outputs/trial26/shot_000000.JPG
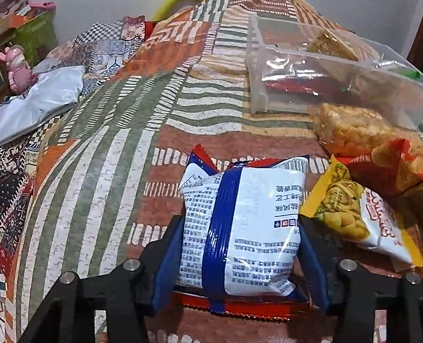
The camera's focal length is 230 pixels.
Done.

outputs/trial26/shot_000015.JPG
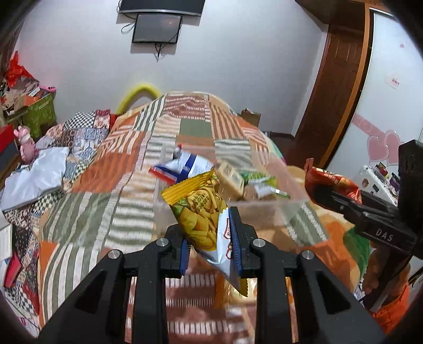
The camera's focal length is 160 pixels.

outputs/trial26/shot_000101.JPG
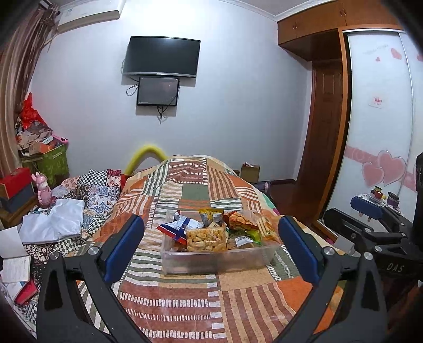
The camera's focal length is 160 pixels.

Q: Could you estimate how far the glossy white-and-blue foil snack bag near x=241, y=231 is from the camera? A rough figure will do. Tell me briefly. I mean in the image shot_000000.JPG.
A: 0.10 meters.
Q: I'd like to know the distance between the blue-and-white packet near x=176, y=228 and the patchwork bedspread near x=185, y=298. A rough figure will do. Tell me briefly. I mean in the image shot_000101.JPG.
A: Roughly 0.15 meters in a straight line.
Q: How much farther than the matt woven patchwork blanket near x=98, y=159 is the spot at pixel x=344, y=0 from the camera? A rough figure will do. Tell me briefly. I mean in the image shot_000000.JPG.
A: 1.03 meters behind.
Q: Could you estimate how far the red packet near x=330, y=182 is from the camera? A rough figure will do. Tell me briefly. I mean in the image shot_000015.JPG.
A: Around 0.13 meters.
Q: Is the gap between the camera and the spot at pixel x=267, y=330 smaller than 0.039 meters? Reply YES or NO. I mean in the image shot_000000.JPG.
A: NO.
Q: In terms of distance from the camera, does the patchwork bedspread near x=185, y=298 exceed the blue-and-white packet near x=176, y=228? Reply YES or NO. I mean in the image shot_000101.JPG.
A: NO.
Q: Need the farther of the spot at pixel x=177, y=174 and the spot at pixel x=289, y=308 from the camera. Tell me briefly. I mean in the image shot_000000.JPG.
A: The spot at pixel x=177, y=174, I'd say.
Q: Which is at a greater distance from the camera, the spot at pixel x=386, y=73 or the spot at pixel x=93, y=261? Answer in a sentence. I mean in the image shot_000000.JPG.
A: It's the spot at pixel x=386, y=73.
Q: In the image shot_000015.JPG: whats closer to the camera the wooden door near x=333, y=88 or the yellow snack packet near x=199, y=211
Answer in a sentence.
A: The closer one is the yellow snack packet.
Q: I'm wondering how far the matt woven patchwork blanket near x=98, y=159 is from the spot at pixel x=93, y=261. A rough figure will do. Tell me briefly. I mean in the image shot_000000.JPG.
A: Roughly 0.09 meters in a straight line.
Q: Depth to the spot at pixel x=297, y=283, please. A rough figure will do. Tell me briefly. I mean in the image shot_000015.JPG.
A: Roughly 0.06 meters.
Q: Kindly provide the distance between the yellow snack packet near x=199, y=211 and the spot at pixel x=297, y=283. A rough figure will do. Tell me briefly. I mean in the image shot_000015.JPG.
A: approx 0.06 meters
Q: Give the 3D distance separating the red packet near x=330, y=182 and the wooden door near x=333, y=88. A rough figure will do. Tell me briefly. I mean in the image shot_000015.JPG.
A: Roughly 2.24 meters.
